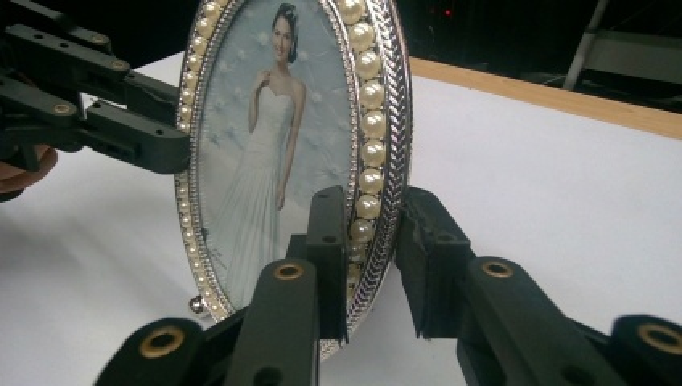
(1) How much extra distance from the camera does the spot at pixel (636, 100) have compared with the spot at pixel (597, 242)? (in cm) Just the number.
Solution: 118.6
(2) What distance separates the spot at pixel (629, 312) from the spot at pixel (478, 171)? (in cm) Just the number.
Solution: 13.1
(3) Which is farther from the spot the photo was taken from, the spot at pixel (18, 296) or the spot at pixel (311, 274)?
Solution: spot at pixel (18, 296)
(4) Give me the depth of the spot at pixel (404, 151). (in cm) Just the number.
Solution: 8.8
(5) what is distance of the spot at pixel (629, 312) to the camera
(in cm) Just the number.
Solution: 18.5
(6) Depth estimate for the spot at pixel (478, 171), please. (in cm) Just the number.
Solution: 27.8
